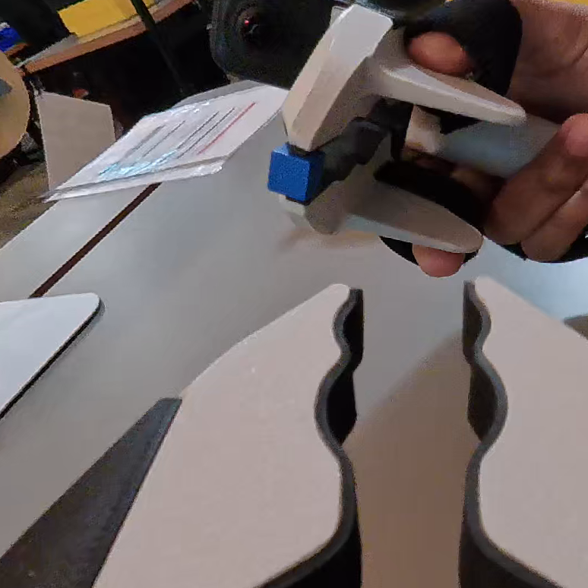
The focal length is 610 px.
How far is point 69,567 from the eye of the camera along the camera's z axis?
0.07 metres

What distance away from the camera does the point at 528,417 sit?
0.08 meters

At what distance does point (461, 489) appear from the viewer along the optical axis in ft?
0.70

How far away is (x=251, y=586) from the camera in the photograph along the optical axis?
2.65 inches

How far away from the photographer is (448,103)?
165 mm

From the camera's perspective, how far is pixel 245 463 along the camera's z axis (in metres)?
0.08

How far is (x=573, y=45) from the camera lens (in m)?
0.20

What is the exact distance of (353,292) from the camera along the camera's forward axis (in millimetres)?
123

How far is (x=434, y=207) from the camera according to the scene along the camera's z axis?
0.21 m
